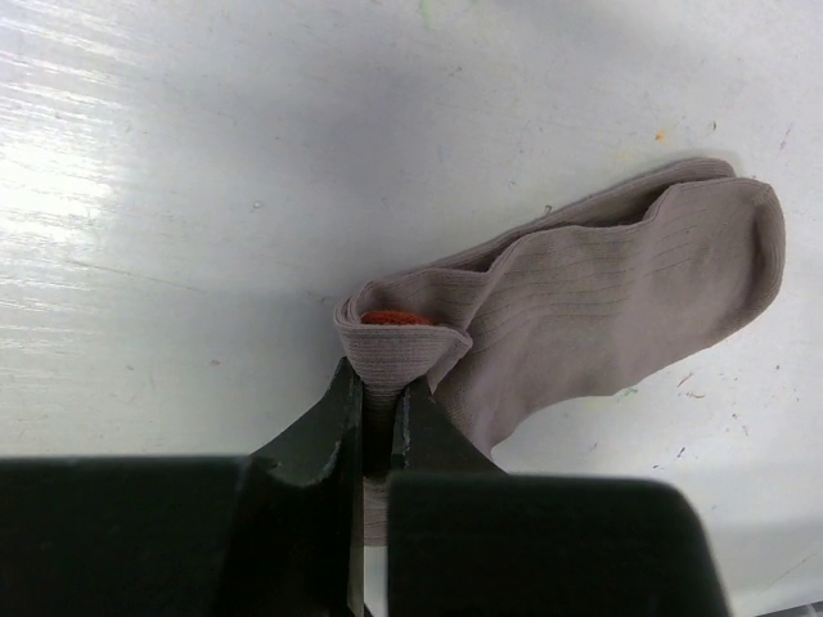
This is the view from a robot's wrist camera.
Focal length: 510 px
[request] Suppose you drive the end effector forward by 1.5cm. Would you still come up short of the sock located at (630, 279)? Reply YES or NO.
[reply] YES
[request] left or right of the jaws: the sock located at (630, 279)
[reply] right
